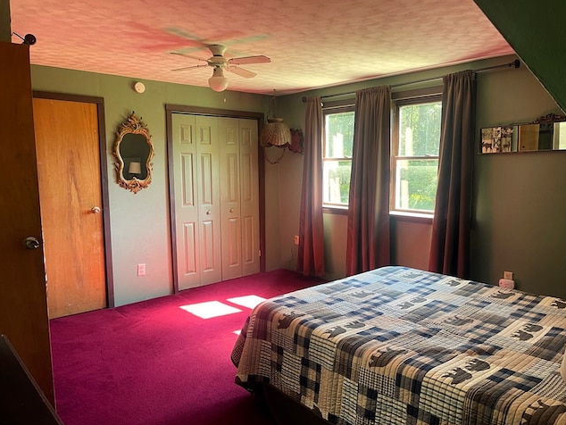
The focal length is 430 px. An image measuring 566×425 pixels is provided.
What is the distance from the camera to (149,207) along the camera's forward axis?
14.7ft

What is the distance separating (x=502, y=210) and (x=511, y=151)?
19.2 inches

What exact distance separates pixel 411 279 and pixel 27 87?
253 cm

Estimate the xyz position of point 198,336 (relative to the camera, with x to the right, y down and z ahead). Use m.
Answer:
(-0.70, 1.03, 3.54)

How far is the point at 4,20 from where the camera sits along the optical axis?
2080mm

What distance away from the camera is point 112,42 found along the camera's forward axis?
9.74 ft

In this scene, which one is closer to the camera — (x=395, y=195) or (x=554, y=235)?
(x=554, y=235)

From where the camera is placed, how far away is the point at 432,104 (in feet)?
13.2

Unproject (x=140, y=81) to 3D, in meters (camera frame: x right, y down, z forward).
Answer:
(-1.43, -1.31, 4.29)

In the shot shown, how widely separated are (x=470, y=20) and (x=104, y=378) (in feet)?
10.8

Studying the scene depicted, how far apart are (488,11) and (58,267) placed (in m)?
4.06

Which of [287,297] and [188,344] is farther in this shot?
[188,344]

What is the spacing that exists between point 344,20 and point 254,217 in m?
3.19

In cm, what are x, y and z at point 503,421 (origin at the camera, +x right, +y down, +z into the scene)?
(74, 71, 144)

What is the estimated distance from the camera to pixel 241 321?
12.6ft

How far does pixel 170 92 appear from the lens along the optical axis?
4526 mm

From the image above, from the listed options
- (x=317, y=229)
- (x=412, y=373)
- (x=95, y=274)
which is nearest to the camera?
(x=412, y=373)

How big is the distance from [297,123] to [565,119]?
2842 mm

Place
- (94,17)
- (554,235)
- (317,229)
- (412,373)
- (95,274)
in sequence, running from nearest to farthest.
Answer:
(412,373) → (94,17) → (554,235) → (95,274) → (317,229)

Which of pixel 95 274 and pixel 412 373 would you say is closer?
pixel 412 373

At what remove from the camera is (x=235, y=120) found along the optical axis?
5119 mm

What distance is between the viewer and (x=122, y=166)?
4.20 meters

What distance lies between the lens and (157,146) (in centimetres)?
447
